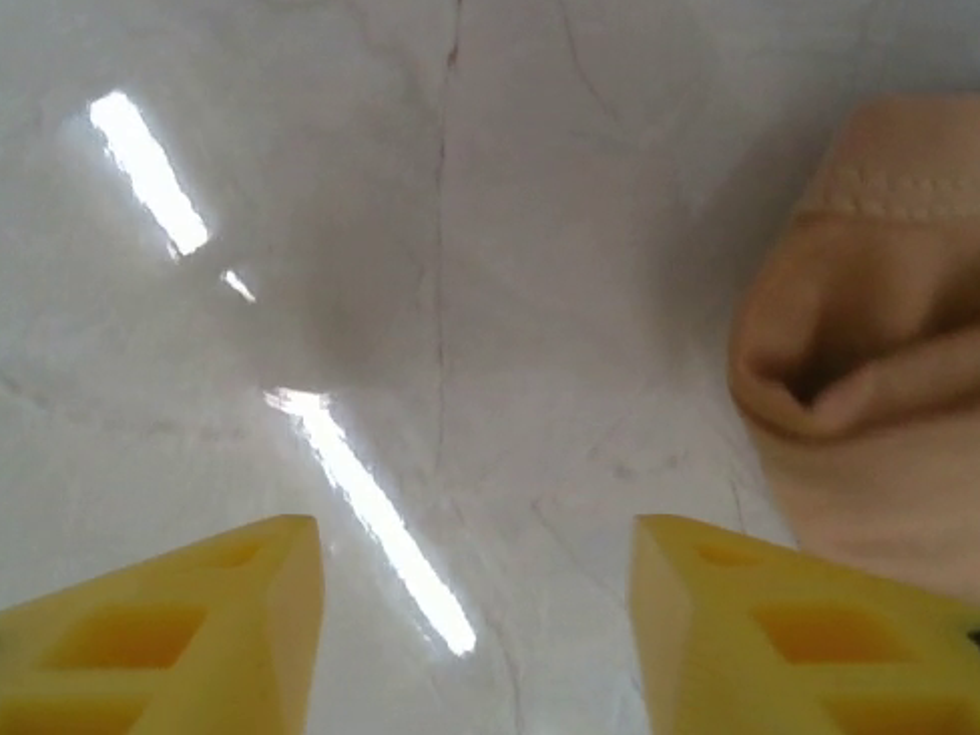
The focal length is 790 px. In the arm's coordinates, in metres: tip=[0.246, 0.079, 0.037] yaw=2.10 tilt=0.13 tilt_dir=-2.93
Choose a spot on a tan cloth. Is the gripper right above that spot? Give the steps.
Tan cloth: pixel (928, 348)
Spot straight below the gripper: (467, 451)
Error right in the picture ≈ 0.056 m
Error up in the picture ≈ 0.022 m
Picture right, in the arm's axes = (cos(yaw), sin(yaw)) = (cos(2.10), sin(2.10)) = (-0.505, 0.863)
Picture up, in the arm's axes = (-sin(yaw), cos(yaw)) = (-0.863, -0.505)
Move = error right · picture right + error up · picture up = 0.056 · (-0.505, 0.863) + 0.022 · (-0.863, -0.505) = (-0.047, 0.037) m
New position = tip + move = (0.246, 0.079) + (-0.047, 0.037) = (0.199, 0.116) m
Length of the move = √((-0.047)² + 0.037²) = 0.060 m
Lined up (within 0.02 m)? 0.060 ≥ 0.02, so no
